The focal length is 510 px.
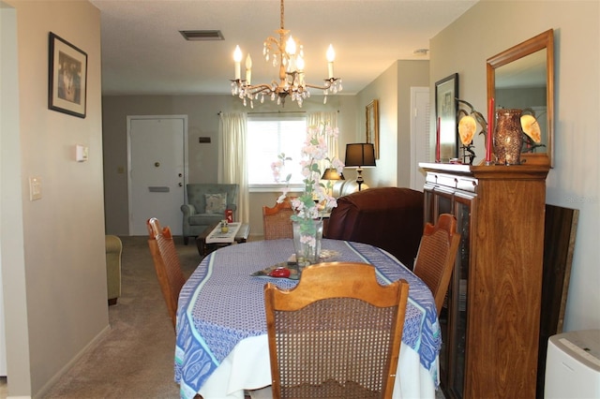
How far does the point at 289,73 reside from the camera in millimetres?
2990

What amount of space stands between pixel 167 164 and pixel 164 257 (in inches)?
260

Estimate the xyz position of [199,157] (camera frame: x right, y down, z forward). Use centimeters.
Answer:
(-167, -69, 846)

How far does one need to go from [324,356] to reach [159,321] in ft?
8.97

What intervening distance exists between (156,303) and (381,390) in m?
3.23

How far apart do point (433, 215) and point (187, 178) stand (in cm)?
612

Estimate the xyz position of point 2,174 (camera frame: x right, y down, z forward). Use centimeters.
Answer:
(-144, -12, 247)

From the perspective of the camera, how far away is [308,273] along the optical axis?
1369 millimetres

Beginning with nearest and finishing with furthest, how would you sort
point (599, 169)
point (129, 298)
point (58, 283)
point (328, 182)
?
point (599, 169) < point (58, 283) < point (129, 298) < point (328, 182)

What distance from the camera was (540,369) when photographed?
242 centimetres

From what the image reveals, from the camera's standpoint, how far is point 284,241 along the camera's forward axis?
313cm

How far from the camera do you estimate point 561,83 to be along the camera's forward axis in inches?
97.5

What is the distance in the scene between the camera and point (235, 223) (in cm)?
668

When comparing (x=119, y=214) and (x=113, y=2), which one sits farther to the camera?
(x=119, y=214)

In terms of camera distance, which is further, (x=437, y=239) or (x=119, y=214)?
(x=119, y=214)

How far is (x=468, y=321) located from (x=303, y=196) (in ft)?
3.09

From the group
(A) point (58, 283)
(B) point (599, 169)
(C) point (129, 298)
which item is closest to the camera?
(B) point (599, 169)

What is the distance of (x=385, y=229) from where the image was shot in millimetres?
3982

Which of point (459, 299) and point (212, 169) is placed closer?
point (459, 299)

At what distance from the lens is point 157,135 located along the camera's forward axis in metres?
8.46

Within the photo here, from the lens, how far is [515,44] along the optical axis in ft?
9.71

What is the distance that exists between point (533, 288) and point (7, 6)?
2.71 m

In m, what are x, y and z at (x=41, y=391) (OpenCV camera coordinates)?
(-1.34, 1.00, 2.66)
